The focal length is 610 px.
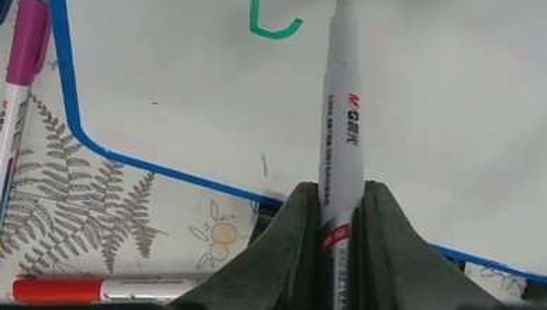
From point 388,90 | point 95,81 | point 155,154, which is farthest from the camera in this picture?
point 155,154

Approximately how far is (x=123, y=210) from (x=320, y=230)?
0.702ft

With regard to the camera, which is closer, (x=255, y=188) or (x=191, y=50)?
(x=191, y=50)

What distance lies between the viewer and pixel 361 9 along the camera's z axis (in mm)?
189

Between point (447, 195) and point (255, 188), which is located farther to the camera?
point (255, 188)

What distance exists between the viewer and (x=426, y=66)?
0.20 m

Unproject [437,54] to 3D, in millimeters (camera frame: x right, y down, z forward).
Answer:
(55, -33, 197)

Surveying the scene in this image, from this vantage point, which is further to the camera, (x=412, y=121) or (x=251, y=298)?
(x=412, y=121)

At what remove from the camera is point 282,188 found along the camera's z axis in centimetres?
29.2

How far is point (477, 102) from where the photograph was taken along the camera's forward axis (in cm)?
21.0

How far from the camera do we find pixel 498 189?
0.816ft

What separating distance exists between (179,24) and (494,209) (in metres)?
0.15

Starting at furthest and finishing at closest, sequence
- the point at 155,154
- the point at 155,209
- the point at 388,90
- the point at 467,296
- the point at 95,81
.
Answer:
the point at 155,209
the point at 155,154
the point at 95,81
the point at 388,90
the point at 467,296

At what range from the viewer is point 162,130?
0.906 feet

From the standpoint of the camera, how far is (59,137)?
314 millimetres

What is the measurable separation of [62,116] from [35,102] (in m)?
0.01

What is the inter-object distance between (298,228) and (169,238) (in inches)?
8.61

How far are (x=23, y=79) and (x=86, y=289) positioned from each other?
10.7 cm

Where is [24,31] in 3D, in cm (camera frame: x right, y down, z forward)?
(-11.5, -5.8, 29.6)

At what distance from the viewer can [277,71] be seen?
225 mm

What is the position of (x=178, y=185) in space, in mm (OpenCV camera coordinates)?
(-47, 15, 317)

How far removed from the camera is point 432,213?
27.6cm

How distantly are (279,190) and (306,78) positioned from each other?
84 mm
